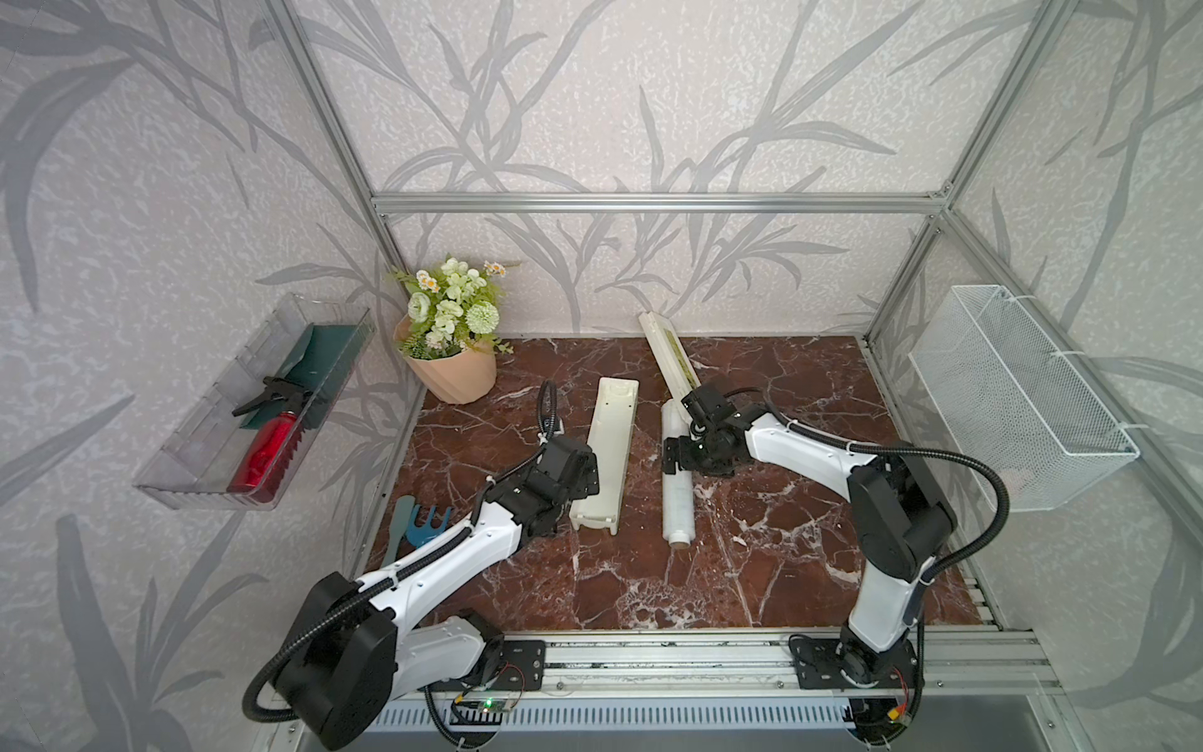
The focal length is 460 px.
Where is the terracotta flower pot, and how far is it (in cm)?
(462, 378), 98.0 cm
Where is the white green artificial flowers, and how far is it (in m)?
(454, 308), 0.885 m
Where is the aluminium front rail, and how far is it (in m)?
(983, 664), 0.770 m
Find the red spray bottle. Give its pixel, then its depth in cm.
(274, 441), 61.2 cm
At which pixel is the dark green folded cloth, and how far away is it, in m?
(297, 390), 0.674 m
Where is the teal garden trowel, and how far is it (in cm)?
(405, 507), 91.6 cm
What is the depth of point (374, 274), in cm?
101.6
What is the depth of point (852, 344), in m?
1.220
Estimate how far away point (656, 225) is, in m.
1.032
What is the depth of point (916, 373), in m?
0.895
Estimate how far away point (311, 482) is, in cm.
81.8
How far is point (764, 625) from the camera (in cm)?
79.6
